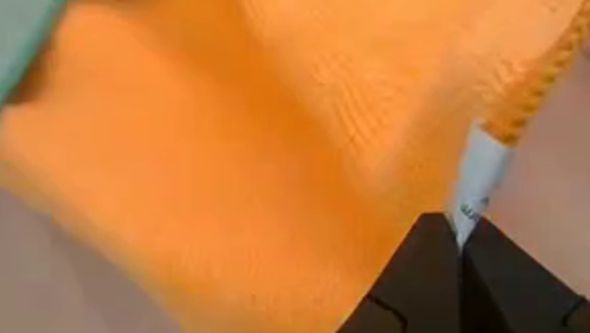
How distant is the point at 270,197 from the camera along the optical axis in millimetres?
230

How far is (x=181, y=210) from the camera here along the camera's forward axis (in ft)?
0.76

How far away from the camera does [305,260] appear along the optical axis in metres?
0.22

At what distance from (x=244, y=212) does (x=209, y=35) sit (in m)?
0.08

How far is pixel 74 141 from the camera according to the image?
9.80 inches

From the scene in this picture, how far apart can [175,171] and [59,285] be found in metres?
0.10

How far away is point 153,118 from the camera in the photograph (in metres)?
0.25

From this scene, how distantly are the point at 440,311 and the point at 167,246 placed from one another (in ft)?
0.55

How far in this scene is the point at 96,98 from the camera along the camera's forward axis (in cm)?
25.7

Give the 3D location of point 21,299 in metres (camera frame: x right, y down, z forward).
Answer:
(-0.116, 0.057, 0.311)

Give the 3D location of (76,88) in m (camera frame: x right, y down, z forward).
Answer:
(-0.080, -0.030, 0.260)

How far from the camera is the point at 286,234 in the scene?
0.732 ft

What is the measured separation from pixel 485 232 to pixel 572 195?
0.18 meters

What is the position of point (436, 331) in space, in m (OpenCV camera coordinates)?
(0.015, 0.017, 0.067)

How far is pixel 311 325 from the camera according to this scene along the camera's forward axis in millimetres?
210

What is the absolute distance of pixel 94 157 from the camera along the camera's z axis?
24.5 centimetres

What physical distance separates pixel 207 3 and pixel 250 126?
68 mm

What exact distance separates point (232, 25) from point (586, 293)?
177 mm
